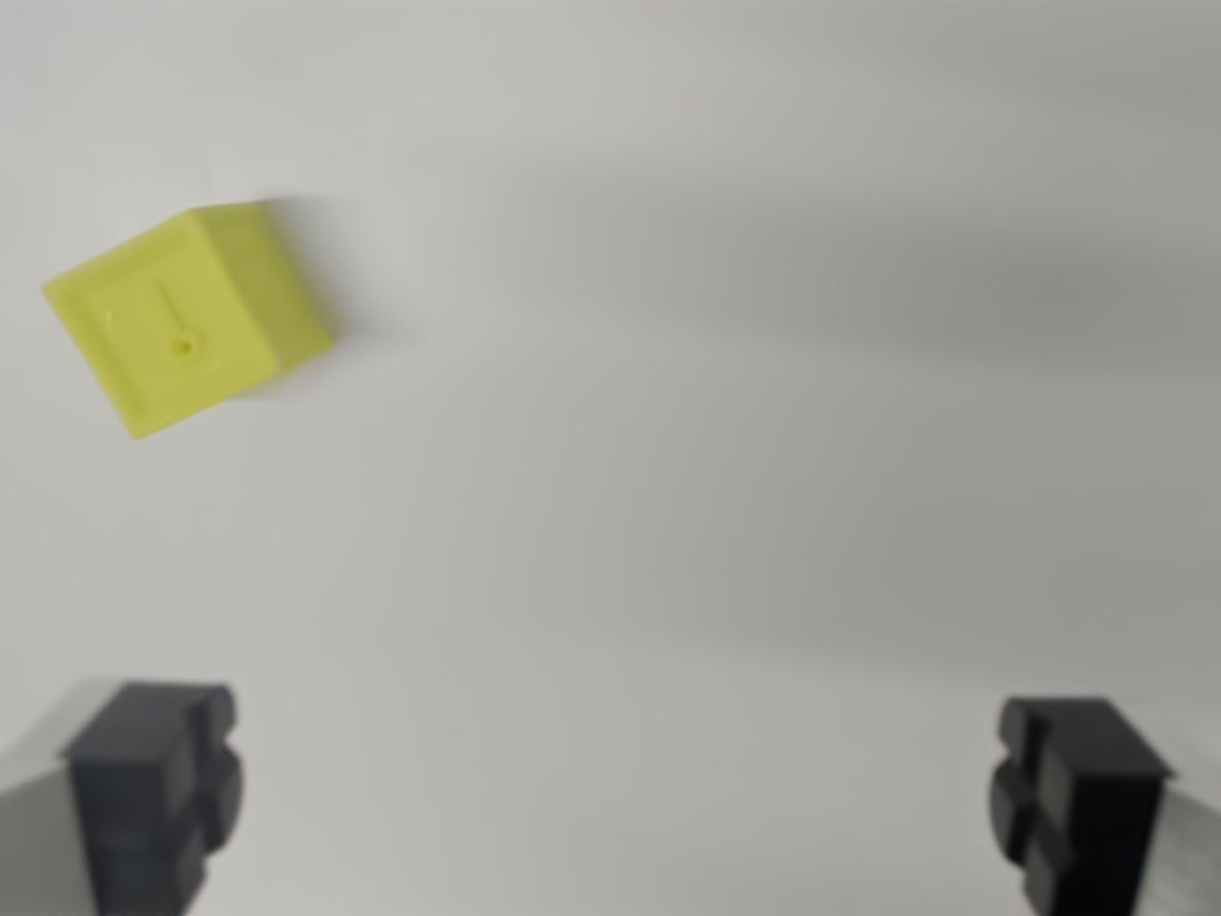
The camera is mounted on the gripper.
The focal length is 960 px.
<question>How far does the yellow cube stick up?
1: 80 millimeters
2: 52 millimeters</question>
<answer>2</answer>
